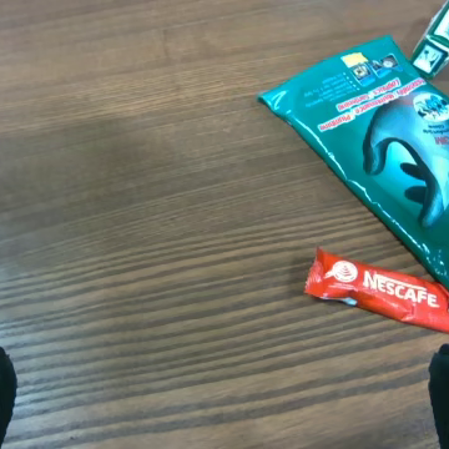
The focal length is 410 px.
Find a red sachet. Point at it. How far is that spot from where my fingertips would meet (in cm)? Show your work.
Where the fingertips would meet: pixel (220, 368), depth ~ 9.5 cm
Red sachet: pixel (413, 299), depth ~ 24.4 cm
Ahead = object depth - fingertip depth = 24.4 - 9.5 = 14.9 cm
Right of the fingertips ~ 11.5 cm
Down from the fingertips ~ 1.1 cm
Distance = sqrt(ahead**2 + right**2 + down**2) = sqrt(14.9**2 + 11.5**2 + 1.1**2) = 18.9 cm
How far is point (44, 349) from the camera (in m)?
0.233
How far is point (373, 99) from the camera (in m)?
0.324
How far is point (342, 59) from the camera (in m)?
0.347
